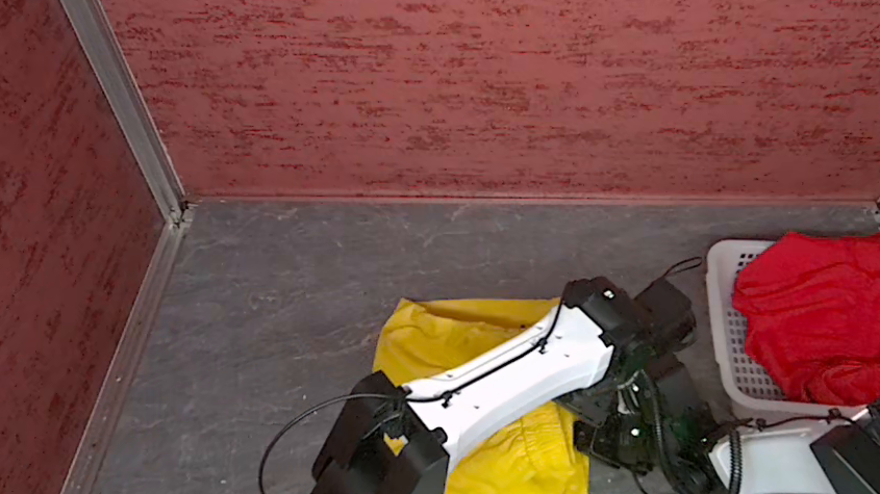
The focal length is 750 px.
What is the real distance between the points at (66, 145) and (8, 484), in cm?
42.3
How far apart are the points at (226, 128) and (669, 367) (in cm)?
78.0
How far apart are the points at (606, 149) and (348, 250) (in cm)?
43.6
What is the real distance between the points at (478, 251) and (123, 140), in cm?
56.0
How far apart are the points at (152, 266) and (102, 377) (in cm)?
21.5
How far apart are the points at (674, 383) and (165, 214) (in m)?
0.911
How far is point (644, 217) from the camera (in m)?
1.226
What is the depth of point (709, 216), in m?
1.237
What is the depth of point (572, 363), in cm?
61.5
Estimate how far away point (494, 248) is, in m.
1.182
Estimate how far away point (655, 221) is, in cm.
123.0
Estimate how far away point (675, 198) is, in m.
1.280
